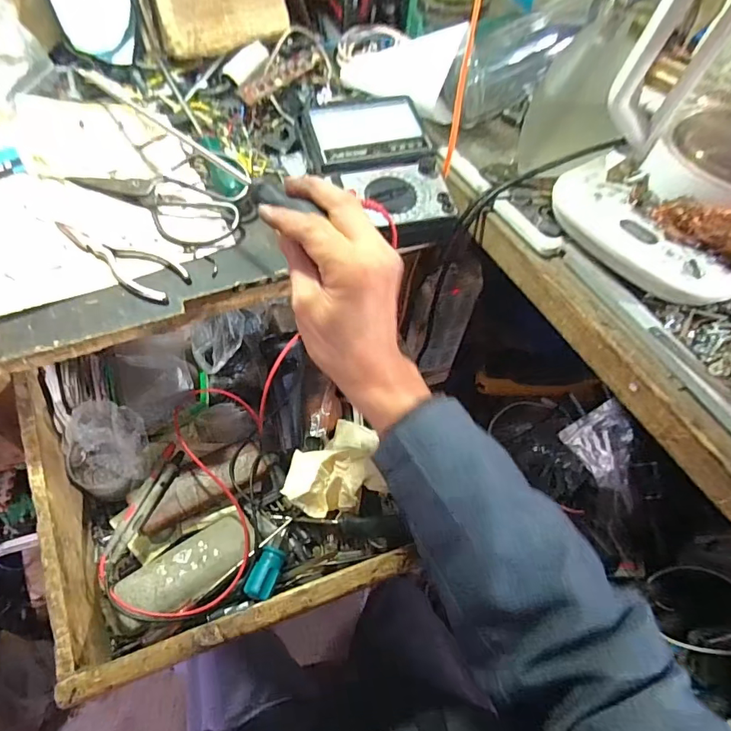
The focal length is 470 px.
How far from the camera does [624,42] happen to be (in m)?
0.457

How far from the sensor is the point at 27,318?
0.377 m

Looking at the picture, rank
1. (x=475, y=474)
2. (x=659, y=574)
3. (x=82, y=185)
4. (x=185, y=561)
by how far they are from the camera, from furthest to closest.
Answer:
(x=659, y=574) → (x=82, y=185) → (x=185, y=561) → (x=475, y=474)

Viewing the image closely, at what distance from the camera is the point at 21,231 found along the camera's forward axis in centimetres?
43.0

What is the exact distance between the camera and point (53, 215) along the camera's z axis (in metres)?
0.446

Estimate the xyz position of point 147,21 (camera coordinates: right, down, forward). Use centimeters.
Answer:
(-25.5, -38.6, 55.8)

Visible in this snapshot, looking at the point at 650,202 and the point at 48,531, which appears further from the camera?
the point at 650,202

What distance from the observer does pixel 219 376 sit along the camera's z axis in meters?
0.540

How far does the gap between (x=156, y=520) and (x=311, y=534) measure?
161 mm

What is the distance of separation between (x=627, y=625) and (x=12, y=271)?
0.550 m

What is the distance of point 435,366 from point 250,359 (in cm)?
29.9

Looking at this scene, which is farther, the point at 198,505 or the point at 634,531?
the point at 634,531

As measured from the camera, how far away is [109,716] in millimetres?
810

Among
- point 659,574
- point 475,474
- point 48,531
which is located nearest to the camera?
point 475,474

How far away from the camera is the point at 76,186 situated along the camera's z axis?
46.8cm

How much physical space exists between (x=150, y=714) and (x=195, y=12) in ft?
3.785

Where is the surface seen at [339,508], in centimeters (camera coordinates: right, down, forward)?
(-3.2, 15.4, 48.3)

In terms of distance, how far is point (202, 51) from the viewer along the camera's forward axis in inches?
21.61

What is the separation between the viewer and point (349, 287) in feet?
1.018

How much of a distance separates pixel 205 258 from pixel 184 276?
0.097 feet

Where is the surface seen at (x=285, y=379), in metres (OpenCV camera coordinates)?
(-0.096, 0.020, 0.529)

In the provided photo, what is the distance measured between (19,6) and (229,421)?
1.687 feet

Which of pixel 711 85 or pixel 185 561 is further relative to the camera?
pixel 711 85
